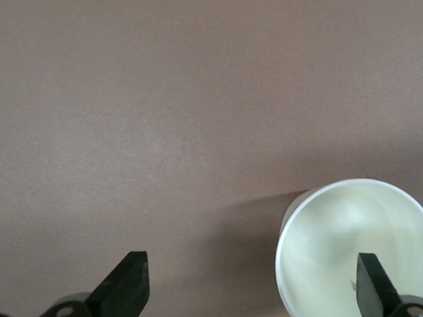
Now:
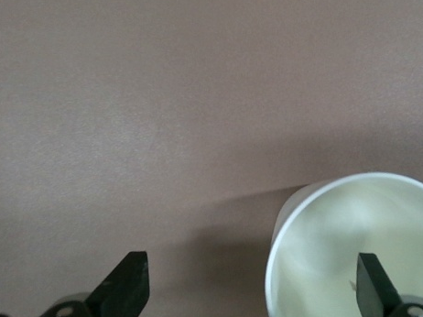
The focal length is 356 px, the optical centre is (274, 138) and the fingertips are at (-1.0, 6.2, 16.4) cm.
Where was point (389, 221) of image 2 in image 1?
[377, 222]
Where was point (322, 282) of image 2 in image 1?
[322, 273]
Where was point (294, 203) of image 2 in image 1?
[296, 204]
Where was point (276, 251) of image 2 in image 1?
[282, 246]
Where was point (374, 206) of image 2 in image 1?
[365, 208]
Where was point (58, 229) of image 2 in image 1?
[99, 227]
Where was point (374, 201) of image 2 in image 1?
[364, 203]
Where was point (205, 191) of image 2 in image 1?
[223, 195]
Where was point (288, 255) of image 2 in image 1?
[293, 249]
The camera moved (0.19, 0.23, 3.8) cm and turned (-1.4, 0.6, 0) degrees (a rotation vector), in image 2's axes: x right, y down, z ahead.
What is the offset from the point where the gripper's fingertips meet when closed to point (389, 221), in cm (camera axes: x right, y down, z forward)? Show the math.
Match in image 1: (377, 222)
Lens distortion: small
Without the rotation = (377, 222) rotated by (1.4, -0.6, 0) degrees = (372, 213)
Parallax in x = 372 − 389 = -17 px
Pixels from centre = 372 − 274 = 98 px
Depth = (focal length × move right − pixels from centre × move ahead) ÷ parallax = (356 × 0.19 − 98 × 3.8) ÷ (-17) = (67.64 − 372.4) ÷ (-17) = -304.76 ÷ (-17) = 17.9 cm
Right of the camera = (x − centre x) × depth ÷ focal length = (389 − 274) × 17.9 ÷ 356 = 5.8 cm
Down from the camera = (y − centre y) × depth ÷ focal length = (221 − 138) × 17.9 ÷ 356 = 4.2 cm
Offset = (right, down, depth) − fingertips = (5.8, 4.2, 17.9) − (-1.0, 6.2, 16.4) = (6.8, -2.0, 1.5) cm
Would the fingertips close on that exact spot? no
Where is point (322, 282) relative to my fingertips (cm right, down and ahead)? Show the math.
Match in image 1: (322, 273)
Lens distortion: small
Without the rotation = (322, 273) rotated by (1.4, -0.6, 0) degrees = (318, 263)
Parallax in y = 263 − 282 = -19 px
Pixels from centre = 263 − 138 = 125 px
Depth = (focal length × move down − pixels from centre × move ahead) ÷ parallax = (356 × 0.23 − 125 × 3.8) ÷ (-19) = (81.88 − 475) ÷ (-19) = -393.12 ÷ (-19) = 20.7 cm
Right of the camera = (x − centre x) × depth ÷ focal length = (322 − 274) × 20.7 ÷ 356 = 2.8 cm
Down from the camera = (y − centre y) × depth ÷ focal length = (282 − 138) × 20.7 ÷ 356 = 8.4 cm
Offset = (right, down, depth) − fingertips = (2.8, 8.4, 20.7) − (-1.0, 6.2, 16.4) = (3.8, 2.2, 4.3) cm
Would the fingertips close on that exact spot? no
